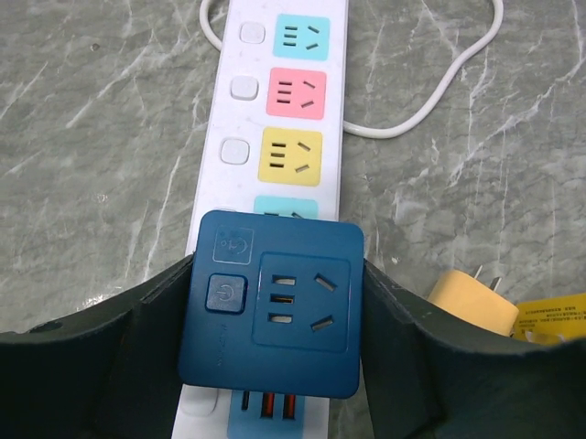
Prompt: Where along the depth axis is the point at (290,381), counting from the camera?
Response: roughly 11.2 centimeters

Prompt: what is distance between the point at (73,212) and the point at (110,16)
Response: roughly 15.8 centimeters

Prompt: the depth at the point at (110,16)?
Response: roughly 26.7 centimeters

